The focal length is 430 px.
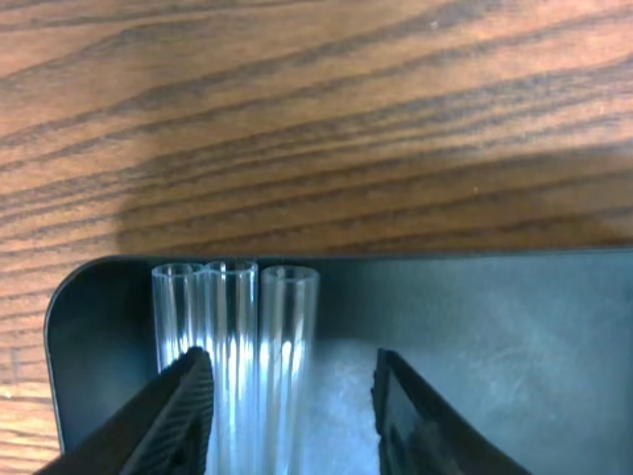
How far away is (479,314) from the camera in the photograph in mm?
138

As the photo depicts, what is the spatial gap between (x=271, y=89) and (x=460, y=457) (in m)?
0.112

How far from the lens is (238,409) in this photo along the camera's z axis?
0.137 m

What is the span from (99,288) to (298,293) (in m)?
0.058

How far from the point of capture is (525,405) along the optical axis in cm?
14.2

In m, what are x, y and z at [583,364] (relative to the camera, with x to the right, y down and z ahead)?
(0.084, 0.040, 0.139)

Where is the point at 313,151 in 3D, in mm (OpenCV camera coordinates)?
(-1, -27, 137)

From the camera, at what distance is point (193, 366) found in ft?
0.297

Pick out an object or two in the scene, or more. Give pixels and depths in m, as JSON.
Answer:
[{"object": "tray", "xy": [530, 345], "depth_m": 0.139}]

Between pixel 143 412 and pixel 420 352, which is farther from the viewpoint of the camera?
pixel 420 352

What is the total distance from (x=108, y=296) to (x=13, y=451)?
95mm

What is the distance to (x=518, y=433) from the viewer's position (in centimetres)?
14.3

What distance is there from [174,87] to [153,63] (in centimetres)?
1.0

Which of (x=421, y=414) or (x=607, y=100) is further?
(x=607, y=100)

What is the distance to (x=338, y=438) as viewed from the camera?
14.7 centimetres

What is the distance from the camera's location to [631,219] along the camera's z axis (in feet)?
0.438

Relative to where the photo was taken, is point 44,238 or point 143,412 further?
point 44,238

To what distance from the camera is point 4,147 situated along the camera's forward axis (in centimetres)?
14.3
